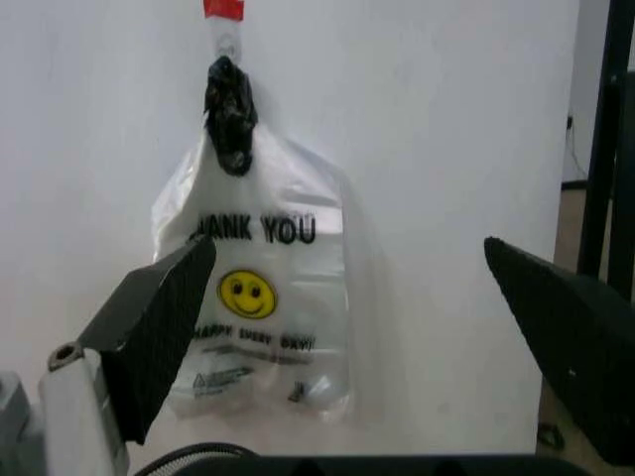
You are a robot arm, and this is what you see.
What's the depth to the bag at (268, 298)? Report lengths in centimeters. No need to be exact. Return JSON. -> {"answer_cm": 51}
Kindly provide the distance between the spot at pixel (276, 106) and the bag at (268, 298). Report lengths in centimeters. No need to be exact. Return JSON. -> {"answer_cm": 22}
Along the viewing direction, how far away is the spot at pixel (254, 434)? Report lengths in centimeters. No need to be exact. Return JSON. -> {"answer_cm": 61}
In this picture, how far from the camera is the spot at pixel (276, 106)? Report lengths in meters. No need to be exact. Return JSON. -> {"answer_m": 0.49}
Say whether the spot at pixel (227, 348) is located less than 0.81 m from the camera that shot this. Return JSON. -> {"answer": true}
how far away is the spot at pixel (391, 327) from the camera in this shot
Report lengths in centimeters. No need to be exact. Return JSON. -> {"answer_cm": 56}
